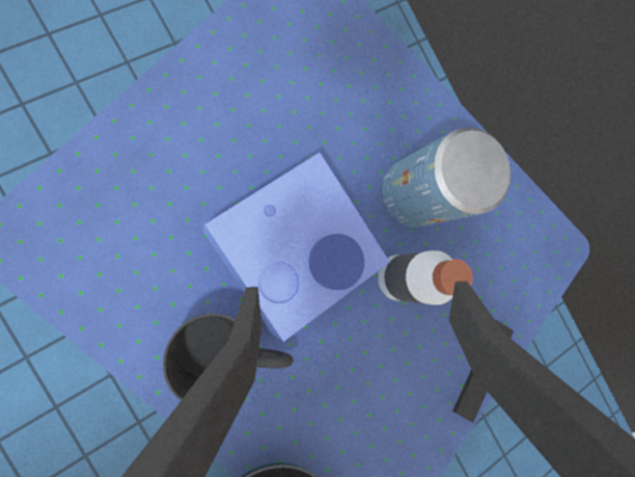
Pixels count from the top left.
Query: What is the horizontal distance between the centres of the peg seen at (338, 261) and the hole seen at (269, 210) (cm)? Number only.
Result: 7.4
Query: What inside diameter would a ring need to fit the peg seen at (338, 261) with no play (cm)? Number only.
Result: 4.9
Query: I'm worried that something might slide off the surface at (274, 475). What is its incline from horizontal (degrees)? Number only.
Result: 33
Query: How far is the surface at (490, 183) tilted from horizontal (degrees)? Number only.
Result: 0
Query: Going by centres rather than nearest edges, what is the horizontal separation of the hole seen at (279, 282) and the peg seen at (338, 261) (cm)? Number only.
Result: 5.4
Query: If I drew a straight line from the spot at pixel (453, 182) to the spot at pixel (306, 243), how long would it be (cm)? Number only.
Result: 13.3
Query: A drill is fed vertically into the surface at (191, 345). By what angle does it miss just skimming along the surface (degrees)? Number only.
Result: 90
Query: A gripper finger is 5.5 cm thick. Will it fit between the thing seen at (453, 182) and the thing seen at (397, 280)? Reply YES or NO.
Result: NO
